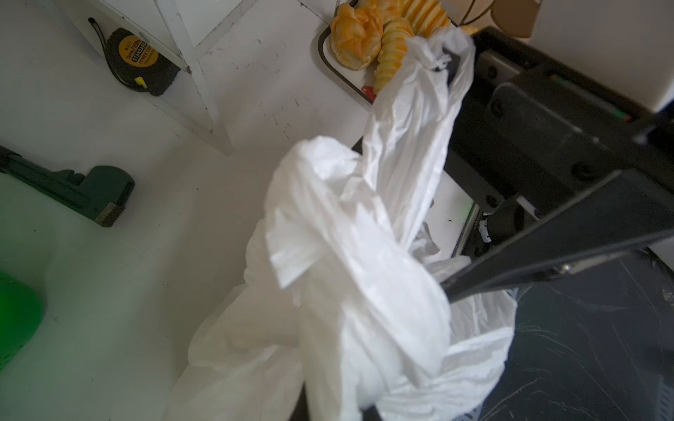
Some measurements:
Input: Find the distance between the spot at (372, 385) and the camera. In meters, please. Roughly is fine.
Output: 0.06 m.
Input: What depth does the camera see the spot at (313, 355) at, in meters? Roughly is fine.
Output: 0.07 m.
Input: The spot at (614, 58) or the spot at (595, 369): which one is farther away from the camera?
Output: The spot at (595, 369).
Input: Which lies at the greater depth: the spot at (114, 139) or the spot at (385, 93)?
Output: The spot at (114, 139).
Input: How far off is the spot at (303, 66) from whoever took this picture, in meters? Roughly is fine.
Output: 0.38 m.
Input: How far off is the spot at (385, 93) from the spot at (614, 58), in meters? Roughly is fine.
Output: 0.08 m.
